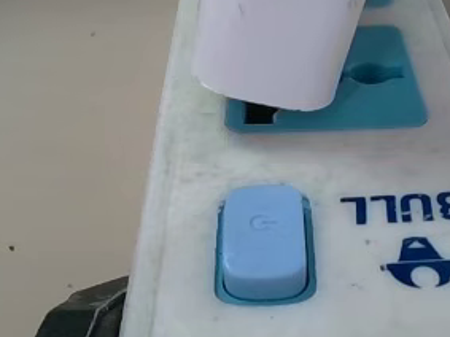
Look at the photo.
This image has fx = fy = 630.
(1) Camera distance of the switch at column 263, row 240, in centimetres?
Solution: roughly 7.9 cm
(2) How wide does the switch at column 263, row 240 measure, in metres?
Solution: roughly 0.011 m
